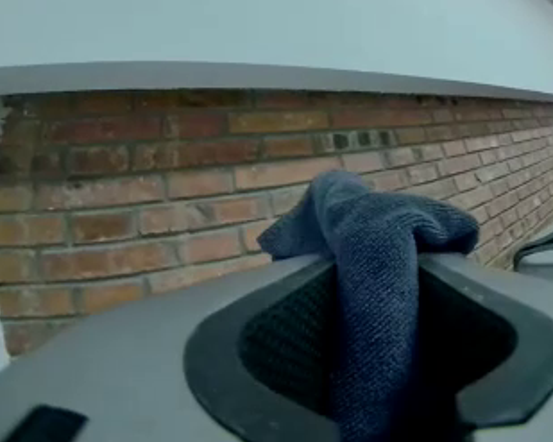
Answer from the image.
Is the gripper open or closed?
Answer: Can't tell for sure
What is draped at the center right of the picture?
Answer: It is a dark blue piece of fabric.
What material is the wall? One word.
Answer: Brick
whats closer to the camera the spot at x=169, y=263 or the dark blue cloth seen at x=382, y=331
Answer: the dark blue cloth seen at x=382, y=331
